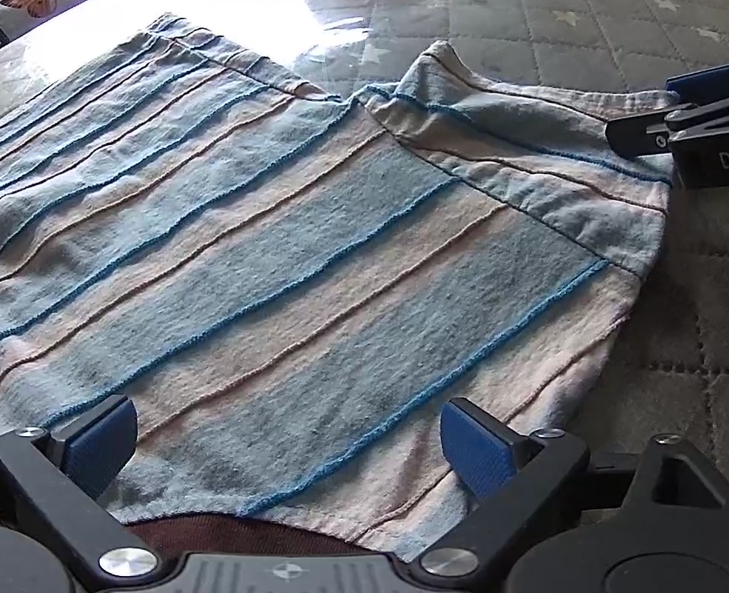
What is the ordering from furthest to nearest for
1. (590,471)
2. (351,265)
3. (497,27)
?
(497,27)
(351,265)
(590,471)

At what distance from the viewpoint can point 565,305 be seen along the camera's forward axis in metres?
0.18

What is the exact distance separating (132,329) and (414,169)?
133 mm

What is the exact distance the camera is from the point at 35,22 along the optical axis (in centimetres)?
111.7

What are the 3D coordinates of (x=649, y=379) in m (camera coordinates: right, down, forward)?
(0.098, 0.029, 0.169)

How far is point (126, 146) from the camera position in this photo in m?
0.29

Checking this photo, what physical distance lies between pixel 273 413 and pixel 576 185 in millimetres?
148

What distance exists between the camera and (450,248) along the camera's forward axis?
20.5 centimetres

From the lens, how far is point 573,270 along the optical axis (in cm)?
19.2

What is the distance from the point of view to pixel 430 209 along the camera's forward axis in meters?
0.21

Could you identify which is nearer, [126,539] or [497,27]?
[126,539]

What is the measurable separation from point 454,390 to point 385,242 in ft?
0.22

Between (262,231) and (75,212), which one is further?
(75,212)

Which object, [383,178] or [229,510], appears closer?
[229,510]

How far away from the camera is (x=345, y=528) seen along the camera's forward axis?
0.482 feet

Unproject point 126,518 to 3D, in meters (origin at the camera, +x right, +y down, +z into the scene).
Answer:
(-0.072, 0.071, 0.151)

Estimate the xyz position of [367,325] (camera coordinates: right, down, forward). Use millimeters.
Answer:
(1, 10, 190)

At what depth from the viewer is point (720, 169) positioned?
15.9 centimetres

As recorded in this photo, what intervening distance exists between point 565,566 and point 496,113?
0.711 feet

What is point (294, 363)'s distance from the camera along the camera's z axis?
183mm

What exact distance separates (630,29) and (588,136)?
0.15m

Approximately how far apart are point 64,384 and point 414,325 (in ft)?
0.44

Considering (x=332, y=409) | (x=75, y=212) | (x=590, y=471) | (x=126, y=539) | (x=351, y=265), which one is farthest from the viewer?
(x=75, y=212)
